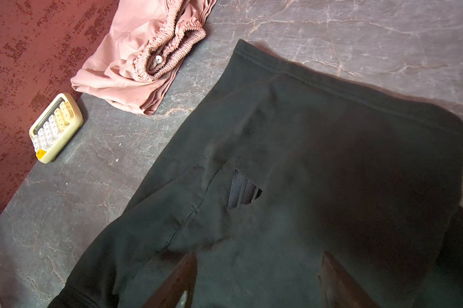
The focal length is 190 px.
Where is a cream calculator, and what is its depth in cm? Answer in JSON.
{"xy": [60, 120], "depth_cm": 40.6}
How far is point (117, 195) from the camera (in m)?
0.314
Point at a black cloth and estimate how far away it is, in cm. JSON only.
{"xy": [330, 123], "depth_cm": 21.1}
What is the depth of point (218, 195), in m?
0.211
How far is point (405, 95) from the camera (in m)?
0.205
